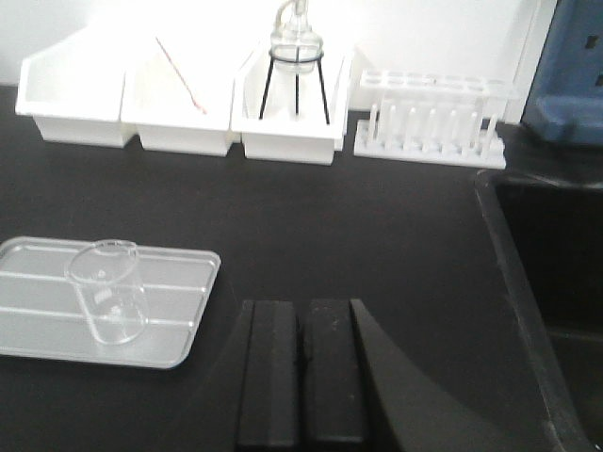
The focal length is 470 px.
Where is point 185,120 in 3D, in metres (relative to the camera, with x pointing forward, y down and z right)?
(0.652, -0.127, -0.163)

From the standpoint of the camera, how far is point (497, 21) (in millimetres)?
733

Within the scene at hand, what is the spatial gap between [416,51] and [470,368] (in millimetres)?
550

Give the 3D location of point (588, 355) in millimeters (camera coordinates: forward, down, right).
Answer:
(749, 230, 455)

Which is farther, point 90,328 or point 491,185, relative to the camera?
point 491,185

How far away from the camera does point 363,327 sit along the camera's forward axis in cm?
10.3

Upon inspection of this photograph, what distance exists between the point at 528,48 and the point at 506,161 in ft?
0.654

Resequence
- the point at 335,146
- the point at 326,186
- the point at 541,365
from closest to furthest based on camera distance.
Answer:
the point at 541,365 < the point at 326,186 < the point at 335,146

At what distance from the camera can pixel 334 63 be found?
717 mm

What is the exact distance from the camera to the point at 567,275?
2.365 feet

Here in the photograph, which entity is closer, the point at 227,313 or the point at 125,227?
the point at 227,313

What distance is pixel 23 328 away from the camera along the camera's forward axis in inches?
16.51

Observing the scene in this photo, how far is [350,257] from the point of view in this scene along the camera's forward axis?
514 millimetres

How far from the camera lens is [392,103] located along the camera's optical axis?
68.9cm

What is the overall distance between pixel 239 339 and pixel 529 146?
2.426ft

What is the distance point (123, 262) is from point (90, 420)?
0.127 meters

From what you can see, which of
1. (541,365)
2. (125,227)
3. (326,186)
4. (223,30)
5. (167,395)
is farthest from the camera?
(223,30)

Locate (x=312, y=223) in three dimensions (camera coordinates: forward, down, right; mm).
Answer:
(563, 15, 12)

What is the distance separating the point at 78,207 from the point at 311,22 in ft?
1.532

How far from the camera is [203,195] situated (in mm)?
604

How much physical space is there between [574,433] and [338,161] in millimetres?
439

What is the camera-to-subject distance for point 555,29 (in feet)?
2.324
